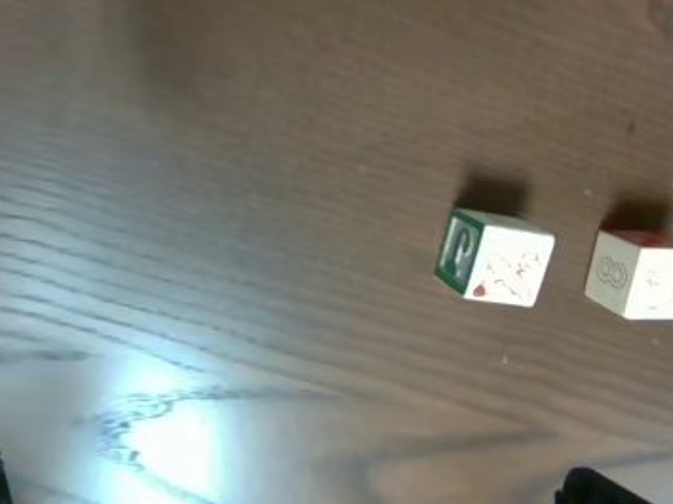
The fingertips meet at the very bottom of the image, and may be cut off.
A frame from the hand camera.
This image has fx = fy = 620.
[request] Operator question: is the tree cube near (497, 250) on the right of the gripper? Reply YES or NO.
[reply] YES
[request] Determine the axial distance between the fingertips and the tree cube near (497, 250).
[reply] about 14.3 centimeters
